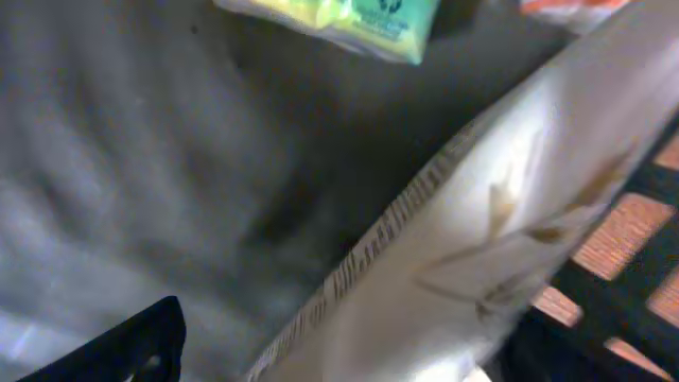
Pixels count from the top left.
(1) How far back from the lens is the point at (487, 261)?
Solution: 6.9 cm.
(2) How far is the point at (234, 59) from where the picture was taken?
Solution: 9.7 cm.
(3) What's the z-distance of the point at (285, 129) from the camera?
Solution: 10.6 cm.
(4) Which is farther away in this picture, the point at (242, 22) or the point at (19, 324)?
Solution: The point at (19, 324).
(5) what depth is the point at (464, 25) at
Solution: 10.1 cm.
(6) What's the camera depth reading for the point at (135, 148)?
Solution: 10.2 cm.
